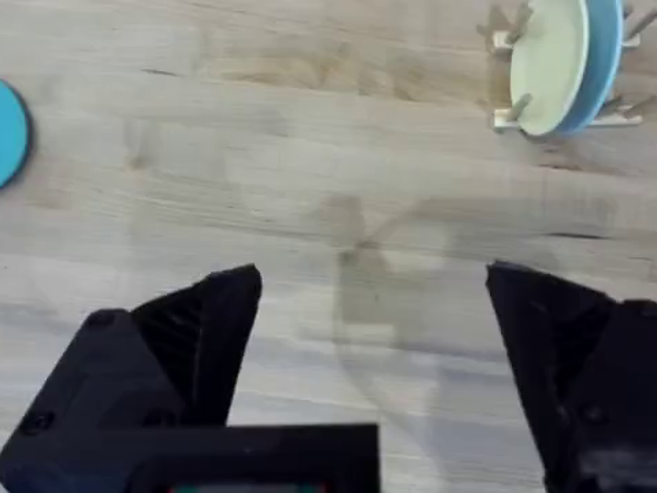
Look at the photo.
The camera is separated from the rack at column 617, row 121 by 411 mm.
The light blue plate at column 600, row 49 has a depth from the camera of 324 mm.
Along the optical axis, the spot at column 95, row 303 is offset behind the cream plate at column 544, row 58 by 107 mm.
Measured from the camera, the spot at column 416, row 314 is 450 mm away.
